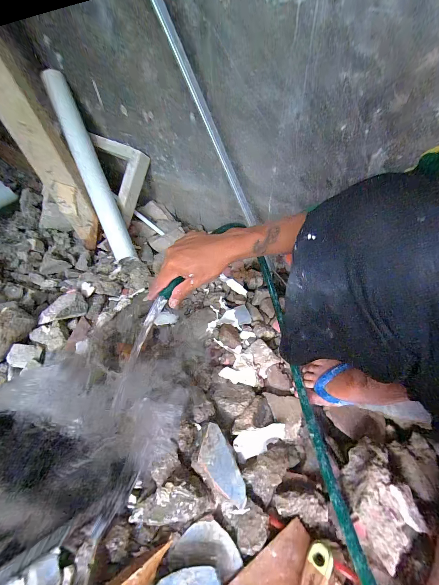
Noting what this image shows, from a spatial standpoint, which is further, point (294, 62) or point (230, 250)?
point (294, 62)

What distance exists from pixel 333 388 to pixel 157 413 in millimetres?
342

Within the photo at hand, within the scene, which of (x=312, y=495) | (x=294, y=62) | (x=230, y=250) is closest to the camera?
(x=230, y=250)

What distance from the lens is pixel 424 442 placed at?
442 millimetres

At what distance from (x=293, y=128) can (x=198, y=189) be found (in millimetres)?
410

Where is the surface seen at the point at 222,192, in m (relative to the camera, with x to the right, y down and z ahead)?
(0.009, -0.371, 0.898)

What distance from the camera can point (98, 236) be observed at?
0.965m

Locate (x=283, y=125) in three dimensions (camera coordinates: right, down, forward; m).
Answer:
(0.179, -0.470, 0.680)

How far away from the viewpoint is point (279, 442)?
484 mm

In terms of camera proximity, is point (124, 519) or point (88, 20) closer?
point (124, 519)

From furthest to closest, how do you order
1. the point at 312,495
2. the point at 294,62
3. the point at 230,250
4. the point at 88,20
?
the point at 88,20
the point at 294,62
the point at 312,495
the point at 230,250

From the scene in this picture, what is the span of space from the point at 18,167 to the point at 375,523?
75.82 inches

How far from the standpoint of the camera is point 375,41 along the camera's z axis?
45.7cm

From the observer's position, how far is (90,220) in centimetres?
93.5

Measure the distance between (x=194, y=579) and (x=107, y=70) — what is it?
1.253 m

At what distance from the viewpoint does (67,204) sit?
0.908m

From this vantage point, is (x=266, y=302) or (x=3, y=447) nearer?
(x=3, y=447)

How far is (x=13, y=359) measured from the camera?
0.658 metres

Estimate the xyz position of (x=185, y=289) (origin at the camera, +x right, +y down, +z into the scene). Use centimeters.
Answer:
(-5.2, -0.4, 37.1)

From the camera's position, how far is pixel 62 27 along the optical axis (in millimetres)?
758

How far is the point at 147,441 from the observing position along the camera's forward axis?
1.373 feet

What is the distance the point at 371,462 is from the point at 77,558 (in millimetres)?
495

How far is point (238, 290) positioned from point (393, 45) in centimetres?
62.1
